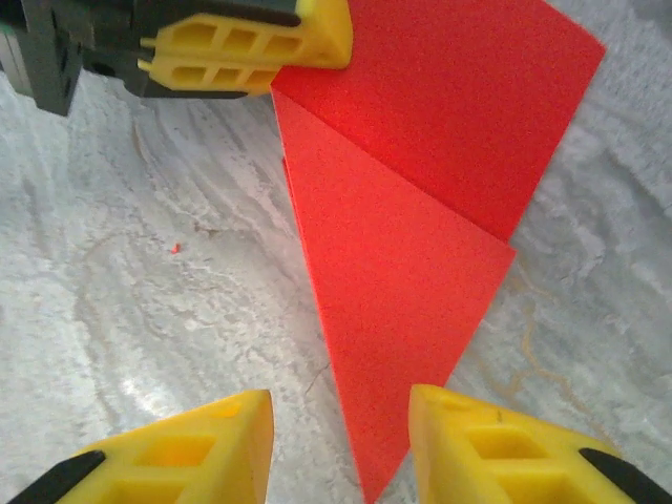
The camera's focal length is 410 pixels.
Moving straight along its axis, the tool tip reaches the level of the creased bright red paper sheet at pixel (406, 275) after forty-six millimetres.
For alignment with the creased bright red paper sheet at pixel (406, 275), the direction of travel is right.
